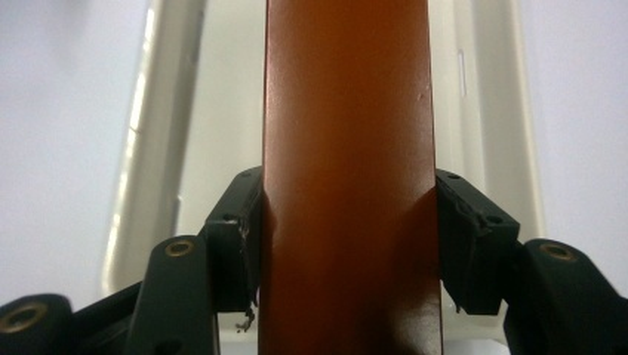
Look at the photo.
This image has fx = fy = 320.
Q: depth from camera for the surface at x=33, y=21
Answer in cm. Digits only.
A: 17.9
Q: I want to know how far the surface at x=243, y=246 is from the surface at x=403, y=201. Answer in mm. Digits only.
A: 39
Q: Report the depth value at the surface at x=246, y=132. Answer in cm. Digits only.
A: 18.6
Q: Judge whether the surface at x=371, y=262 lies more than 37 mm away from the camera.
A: yes
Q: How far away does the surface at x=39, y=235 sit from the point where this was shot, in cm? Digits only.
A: 16.0
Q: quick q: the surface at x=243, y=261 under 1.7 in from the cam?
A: no
